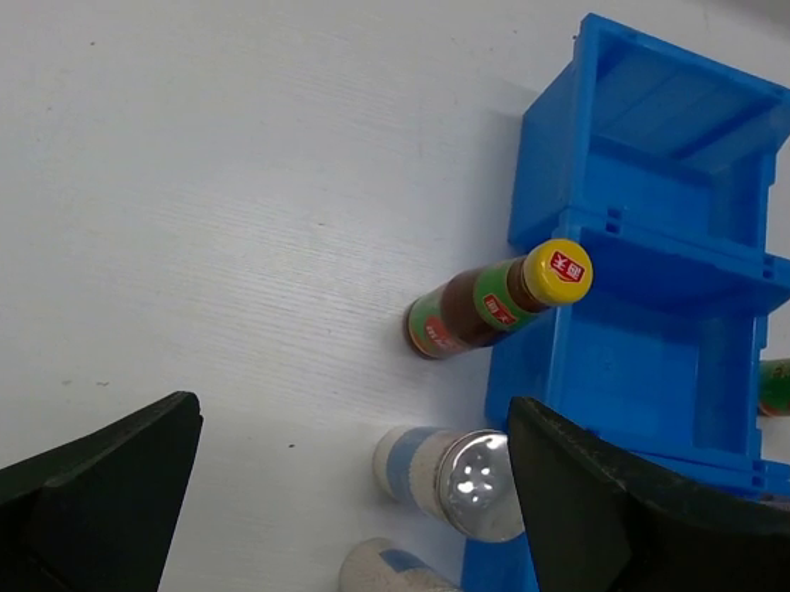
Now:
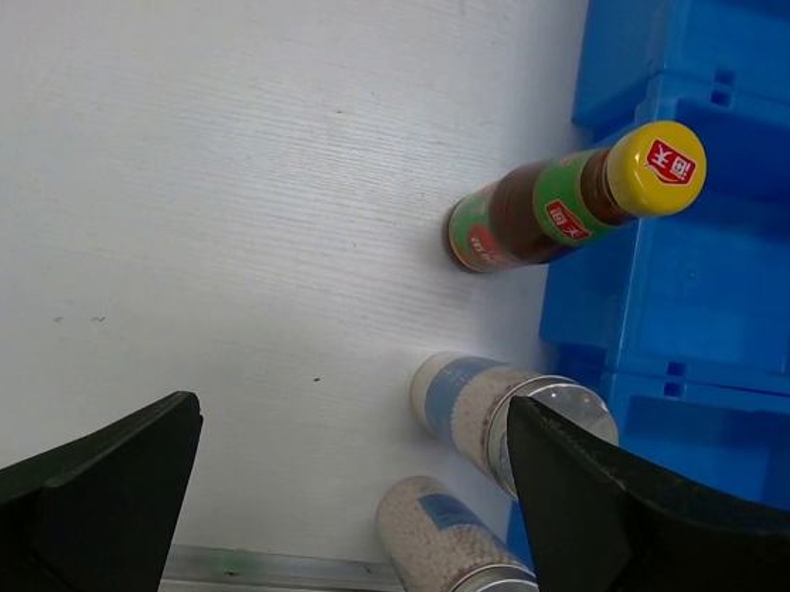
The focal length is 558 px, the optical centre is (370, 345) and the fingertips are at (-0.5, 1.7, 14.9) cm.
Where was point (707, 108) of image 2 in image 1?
[603, 234]
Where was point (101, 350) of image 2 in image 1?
[101, 412]
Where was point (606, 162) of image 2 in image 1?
[523, 265]
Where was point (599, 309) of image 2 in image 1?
[529, 386]
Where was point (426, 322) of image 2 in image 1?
[388, 399]
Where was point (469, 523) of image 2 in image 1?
[423, 567]
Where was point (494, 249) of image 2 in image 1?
[445, 335]
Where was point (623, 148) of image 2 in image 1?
[534, 255]
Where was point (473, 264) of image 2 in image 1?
[428, 349]
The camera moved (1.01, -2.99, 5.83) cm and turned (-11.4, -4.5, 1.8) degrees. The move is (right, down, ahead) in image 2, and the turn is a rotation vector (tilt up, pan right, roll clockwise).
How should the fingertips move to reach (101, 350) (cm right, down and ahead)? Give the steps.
In image 1: (101, 412)
Lens distortion: small
Corrected for the turn = (101, 412) rotated by (11.4, 4.5, -1.8) degrees = (155, 308)
Disparity in x = 155 - 101 = 54 px
Pixels from centre = 155 - 370 = -215 px
Depth = (focal length * move right - pixels from centre * move ahead) / disparity = (558 * 1.01 - (-215) * 5.83) / 54 = (563.58 - (-1253.45)) / 54 = 1817.03 / 54 = 33.6 cm
Right of the camera ~ -16.3 cm
Down from the camera ~ 0.3 cm
Offset = (right, down, depth) - fingertips = (-16.3, 0.3, 33.6) - (-0.5, 1.7, 14.9) = (-15.8, -1.4, 18.7) cm
Would closing now pinch that exact spot? no
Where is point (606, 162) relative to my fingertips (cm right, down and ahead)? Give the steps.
In image 1: (523, 265)
Lens distortion: small, but the parallax is too slight for a reliable depth
Depth by eye ~ 20.5 cm
Right of the camera ~ 8.8 cm
Down from the camera ~ -6.8 cm
Offset = (right, down, depth) - fingertips = (8.8, -6.8, 20.5) - (-0.5, 1.7, 14.9) = (9.3, -8.5, 5.6) cm
Would closing now pinch that exact spot? no
